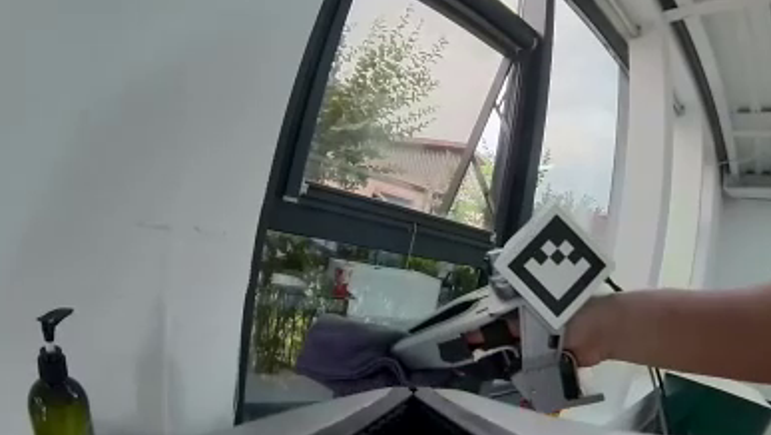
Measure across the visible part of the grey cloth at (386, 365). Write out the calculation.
Real size ≈ 15.4 cm
Endpoints: (301, 347), (467, 383)
Apparent size = √((467 - 301)² + (383 - 347)²) = 170 px
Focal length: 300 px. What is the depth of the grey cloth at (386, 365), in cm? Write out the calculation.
Depth = focal length · real size / apparent size = 300 · 15.4 / 170 = 27.2 cm
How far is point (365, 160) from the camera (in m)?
0.789
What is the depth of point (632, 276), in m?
1.290
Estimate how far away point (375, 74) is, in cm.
77.6
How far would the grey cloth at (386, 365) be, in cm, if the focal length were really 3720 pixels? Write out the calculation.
Depth = focal length · real size / apparent size = 3720 · 15.4 / 170 = 337.0 cm
